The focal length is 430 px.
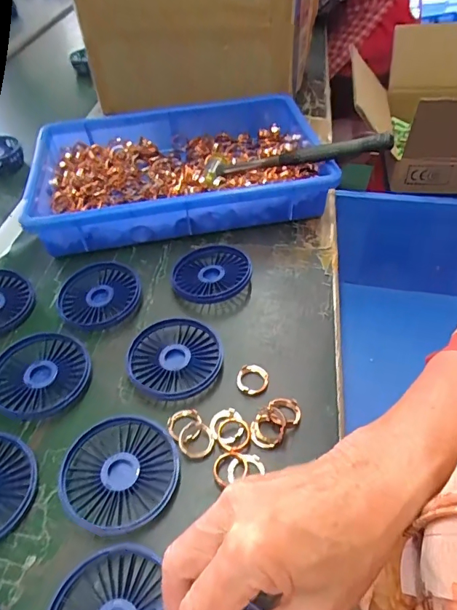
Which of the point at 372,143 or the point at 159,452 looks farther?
the point at 372,143

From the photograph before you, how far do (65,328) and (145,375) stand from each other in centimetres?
11.1

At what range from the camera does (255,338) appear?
42.5 centimetres

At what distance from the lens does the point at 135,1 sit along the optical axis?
0.651 m

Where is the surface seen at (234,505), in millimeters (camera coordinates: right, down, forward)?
(3, 98, 212)

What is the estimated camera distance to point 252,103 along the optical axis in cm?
64.6

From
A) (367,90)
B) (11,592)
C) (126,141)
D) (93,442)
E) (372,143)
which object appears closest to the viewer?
(11,592)

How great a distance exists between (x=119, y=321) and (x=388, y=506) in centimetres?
31.0

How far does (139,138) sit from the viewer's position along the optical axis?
654mm

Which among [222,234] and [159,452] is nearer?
[159,452]

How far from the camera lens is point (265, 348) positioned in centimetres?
41.8

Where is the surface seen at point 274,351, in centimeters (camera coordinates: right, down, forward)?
(4.4, 4.4, 41.7)

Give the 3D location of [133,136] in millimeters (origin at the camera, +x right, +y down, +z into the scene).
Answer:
(-144, -255, 657)

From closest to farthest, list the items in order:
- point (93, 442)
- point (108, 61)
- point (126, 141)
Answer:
point (93, 442)
point (126, 141)
point (108, 61)

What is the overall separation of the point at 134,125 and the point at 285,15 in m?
0.265

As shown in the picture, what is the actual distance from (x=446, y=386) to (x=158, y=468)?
21.6 cm

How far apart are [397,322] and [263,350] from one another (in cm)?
63.9

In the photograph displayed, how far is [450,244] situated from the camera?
0.862 meters

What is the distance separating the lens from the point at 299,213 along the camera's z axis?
1.763 feet

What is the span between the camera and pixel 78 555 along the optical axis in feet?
0.997

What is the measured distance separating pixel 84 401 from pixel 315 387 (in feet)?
0.685

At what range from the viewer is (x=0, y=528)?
1.025 feet

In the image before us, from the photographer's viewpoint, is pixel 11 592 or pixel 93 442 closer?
pixel 11 592
